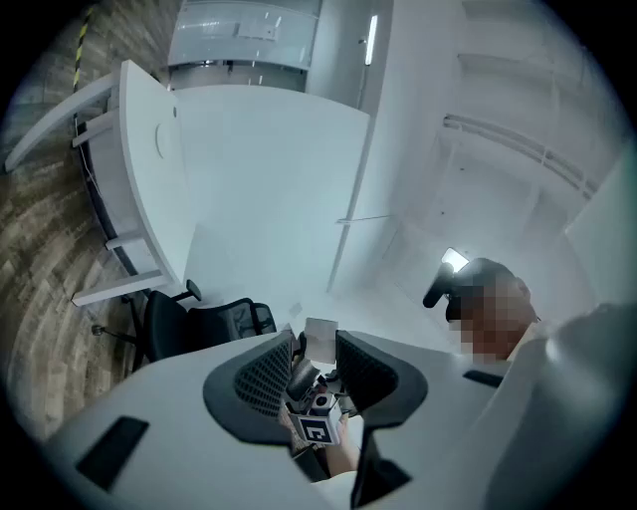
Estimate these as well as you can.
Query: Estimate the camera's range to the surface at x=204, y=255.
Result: 108 cm
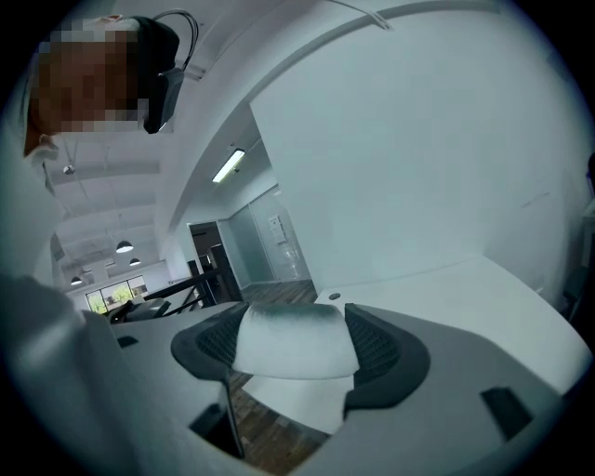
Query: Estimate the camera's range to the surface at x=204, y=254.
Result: 407 cm
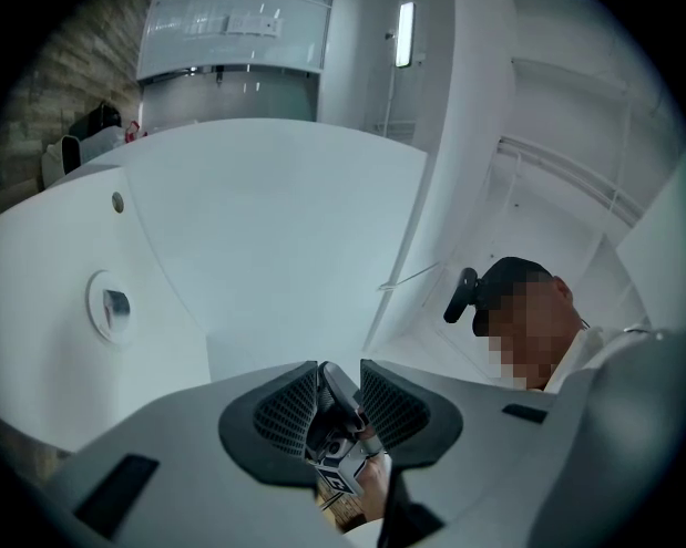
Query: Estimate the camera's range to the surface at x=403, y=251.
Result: 127 cm
